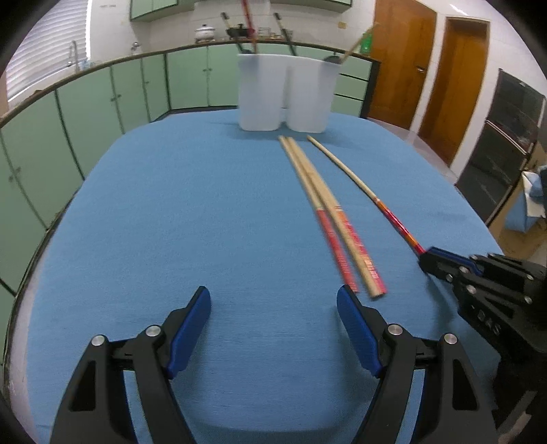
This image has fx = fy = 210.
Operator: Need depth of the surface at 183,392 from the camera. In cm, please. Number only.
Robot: 8.3
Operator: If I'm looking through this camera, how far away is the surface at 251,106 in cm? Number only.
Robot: 25.8
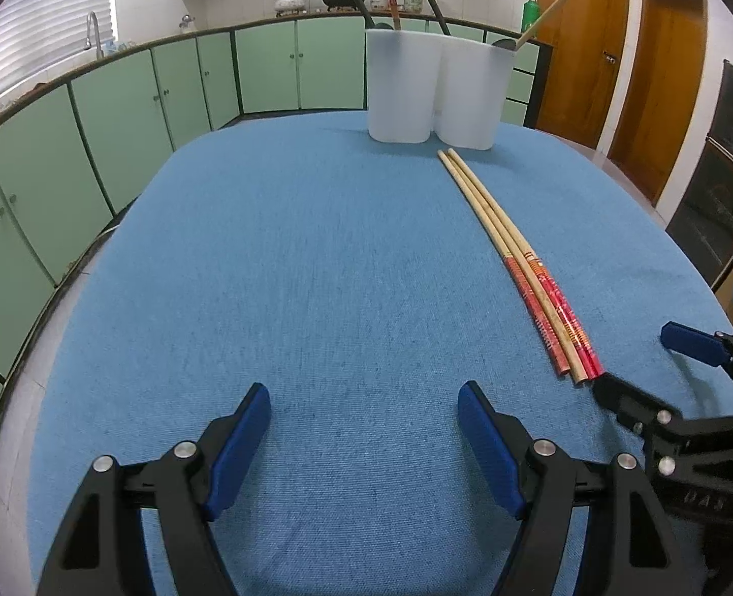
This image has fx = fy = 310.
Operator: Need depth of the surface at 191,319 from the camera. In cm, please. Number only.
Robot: 14.4
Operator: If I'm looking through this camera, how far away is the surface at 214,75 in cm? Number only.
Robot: 140.1
